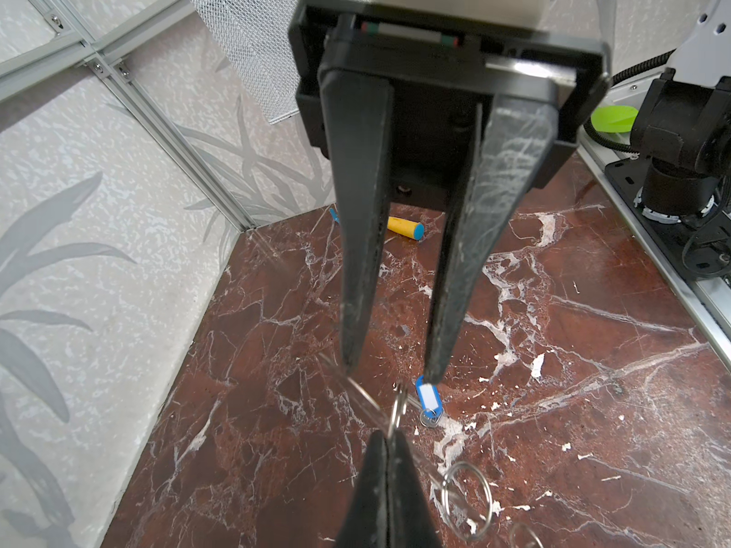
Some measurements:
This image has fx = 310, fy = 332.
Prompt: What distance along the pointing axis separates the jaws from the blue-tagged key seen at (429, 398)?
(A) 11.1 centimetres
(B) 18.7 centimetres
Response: B

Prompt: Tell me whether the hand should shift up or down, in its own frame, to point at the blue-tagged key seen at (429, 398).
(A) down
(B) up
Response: A

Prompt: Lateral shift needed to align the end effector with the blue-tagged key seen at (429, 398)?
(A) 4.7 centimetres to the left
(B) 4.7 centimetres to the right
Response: B

